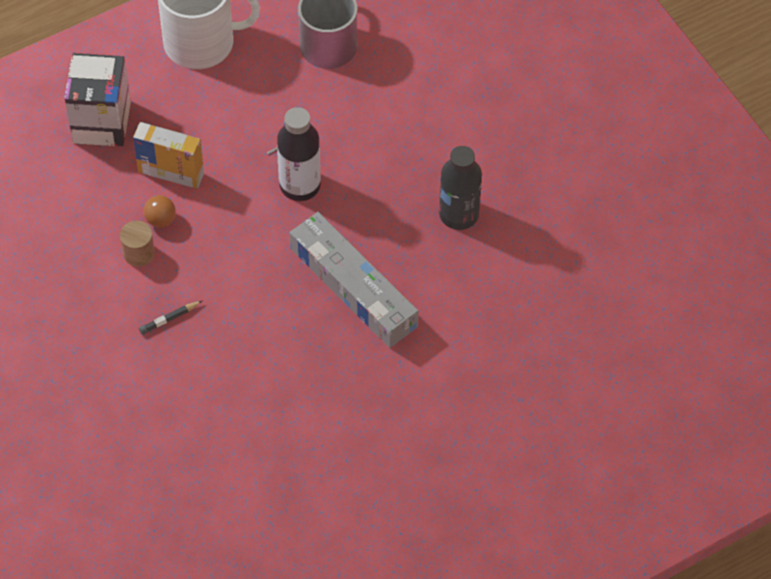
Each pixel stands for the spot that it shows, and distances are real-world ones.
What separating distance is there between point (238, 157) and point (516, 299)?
0.40 m

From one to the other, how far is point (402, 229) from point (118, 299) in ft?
1.18

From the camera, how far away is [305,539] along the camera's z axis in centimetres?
277.0

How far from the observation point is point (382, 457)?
282.4cm

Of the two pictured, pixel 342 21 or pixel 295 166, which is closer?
pixel 295 166

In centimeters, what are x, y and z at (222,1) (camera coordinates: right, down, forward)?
(-21.0, -37.0, 310.6)

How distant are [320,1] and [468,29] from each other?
19.9cm

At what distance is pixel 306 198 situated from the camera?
3.00m

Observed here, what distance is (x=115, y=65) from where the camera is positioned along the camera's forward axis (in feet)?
9.82

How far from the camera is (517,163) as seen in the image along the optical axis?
3038 millimetres

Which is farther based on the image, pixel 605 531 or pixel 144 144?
pixel 144 144

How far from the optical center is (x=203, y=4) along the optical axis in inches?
123.42

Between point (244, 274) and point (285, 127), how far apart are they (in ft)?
0.62

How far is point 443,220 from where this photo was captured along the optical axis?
2.98m

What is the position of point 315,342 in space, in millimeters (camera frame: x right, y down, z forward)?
(-84, 63, 2904)

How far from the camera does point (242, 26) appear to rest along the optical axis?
3.11 meters

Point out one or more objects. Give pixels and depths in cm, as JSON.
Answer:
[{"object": "box", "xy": [354, 280], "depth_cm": 290.2}, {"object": "cylinder", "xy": [137, 243], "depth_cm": 292.2}]

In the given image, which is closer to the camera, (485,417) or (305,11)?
(485,417)
